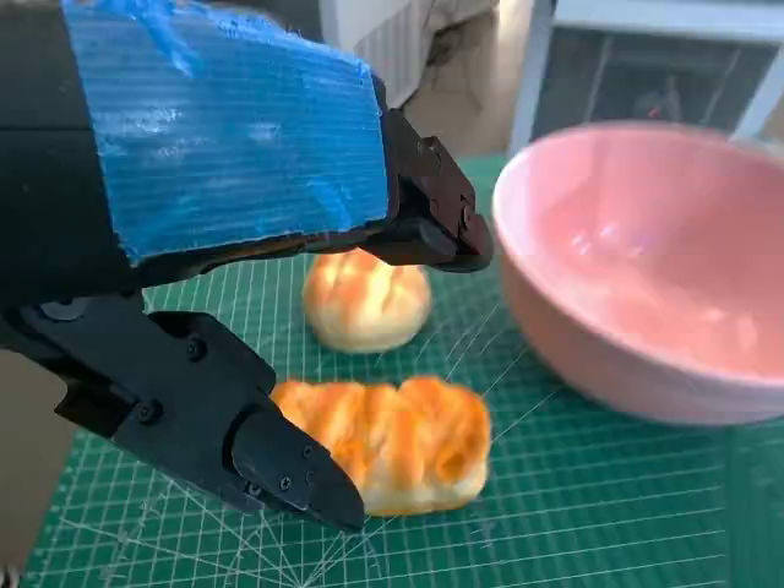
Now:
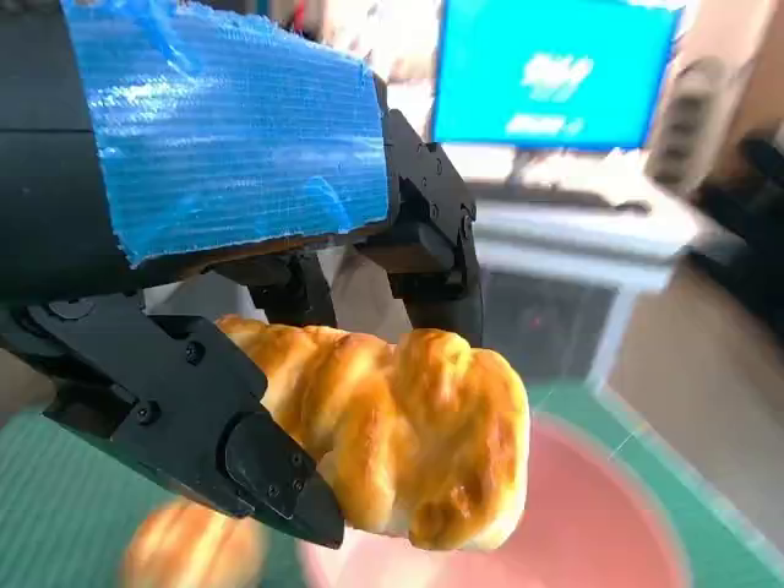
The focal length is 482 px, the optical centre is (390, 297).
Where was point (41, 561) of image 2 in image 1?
[239, 288]
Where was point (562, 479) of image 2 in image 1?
[764, 205]
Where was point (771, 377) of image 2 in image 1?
out of view
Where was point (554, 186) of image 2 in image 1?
out of view
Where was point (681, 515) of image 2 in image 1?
out of view
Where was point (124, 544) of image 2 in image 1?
[304, 277]
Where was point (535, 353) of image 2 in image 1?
hidden
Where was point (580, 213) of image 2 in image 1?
out of view
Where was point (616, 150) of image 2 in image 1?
out of view
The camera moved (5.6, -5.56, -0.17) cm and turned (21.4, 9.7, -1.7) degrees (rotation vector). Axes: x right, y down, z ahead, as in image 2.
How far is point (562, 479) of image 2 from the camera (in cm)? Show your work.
Match in image 1: (764, 205)
Lens distortion: small
Without the rotation = (764, 205) rotated by (-21.4, -9.7, 1.7) degrees = (648, 397)
Parallax in x = 648 − 562 = 86 px
Pixels from centre = 648 − 390 = 258 px
Depth = (focal length × move right − pixels from centre × move ahead) / parallax = (482 × 5.6 − 258 × (-0.17)) / 86 = (2699.2 − (-43.86)) / 86 = 2743.06 / 86 = 31.9 cm
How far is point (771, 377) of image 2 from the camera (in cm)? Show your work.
Match in image 1: out of view, so can't triangulate
Estimated depth ≈ 203.5 cm
